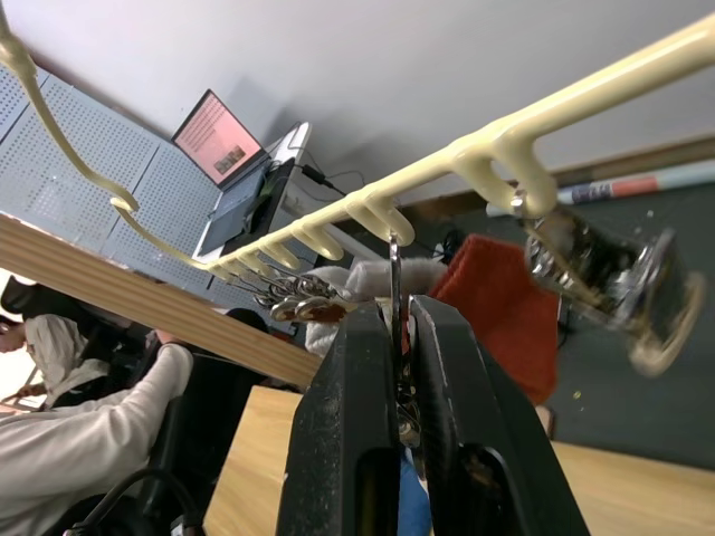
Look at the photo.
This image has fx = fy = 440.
Give me the range from the camera to the surface at (193,341). Measure in inches. A rough figure will do. Answer in a sentence. -> Its depth is about 20in.
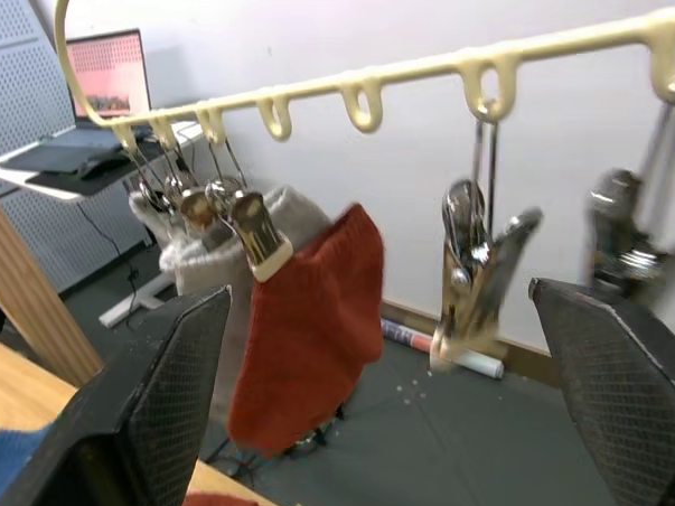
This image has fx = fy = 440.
Give me the range from the camera to the surface at (171,239). Measure in inches. A rough figure will do. Answer in a sentence. -> Its depth is about 9in.
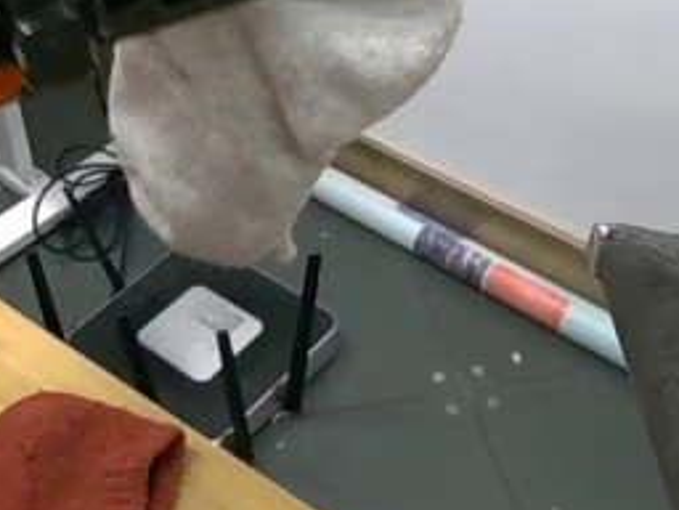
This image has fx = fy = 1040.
Give me the range from the camera to the surface at (155,492). Measure in inches. A rough figure will do. Answer in a sentence. -> Its depth is about 13in.
